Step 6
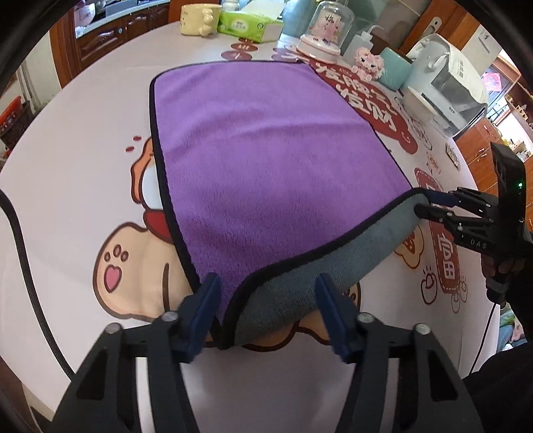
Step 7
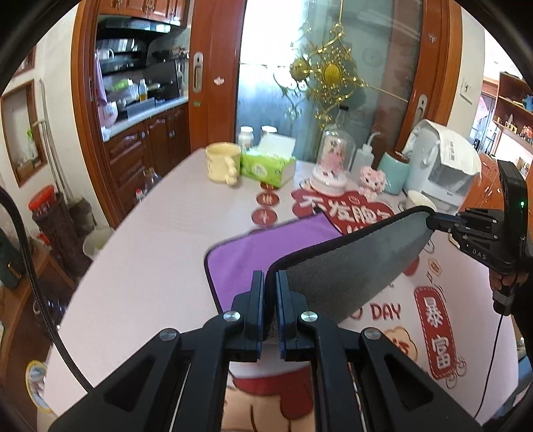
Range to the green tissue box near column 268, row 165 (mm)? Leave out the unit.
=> 518
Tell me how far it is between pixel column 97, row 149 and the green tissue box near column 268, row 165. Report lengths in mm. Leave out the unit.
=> 993
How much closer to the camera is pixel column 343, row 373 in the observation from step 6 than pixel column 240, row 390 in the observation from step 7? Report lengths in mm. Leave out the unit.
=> 71
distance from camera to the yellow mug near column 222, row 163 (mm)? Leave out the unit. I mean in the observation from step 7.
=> 487
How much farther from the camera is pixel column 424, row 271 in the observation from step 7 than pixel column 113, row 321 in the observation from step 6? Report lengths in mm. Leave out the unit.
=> 270
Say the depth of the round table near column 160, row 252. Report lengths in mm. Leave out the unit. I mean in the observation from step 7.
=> 346
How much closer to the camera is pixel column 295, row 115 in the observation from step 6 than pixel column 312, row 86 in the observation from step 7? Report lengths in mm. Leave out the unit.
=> 345
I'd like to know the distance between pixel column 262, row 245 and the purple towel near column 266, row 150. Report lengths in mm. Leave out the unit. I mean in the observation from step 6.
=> 92
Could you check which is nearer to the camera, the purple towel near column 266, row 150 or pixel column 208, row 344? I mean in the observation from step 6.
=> pixel column 208, row 344
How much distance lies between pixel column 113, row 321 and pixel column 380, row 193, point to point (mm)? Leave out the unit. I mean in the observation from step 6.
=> 278
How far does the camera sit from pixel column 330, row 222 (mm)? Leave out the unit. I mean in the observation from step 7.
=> 449
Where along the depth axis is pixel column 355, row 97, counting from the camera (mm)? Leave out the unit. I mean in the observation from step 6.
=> 310
